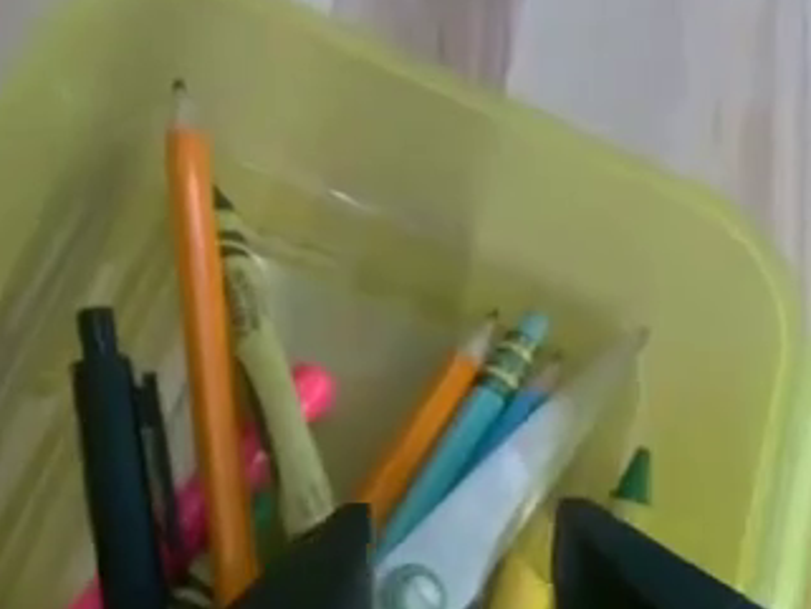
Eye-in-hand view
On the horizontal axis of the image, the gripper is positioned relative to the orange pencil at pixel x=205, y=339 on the right.
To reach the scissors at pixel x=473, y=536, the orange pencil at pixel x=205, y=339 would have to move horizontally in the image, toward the right.
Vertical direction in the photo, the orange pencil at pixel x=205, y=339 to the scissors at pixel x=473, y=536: down.
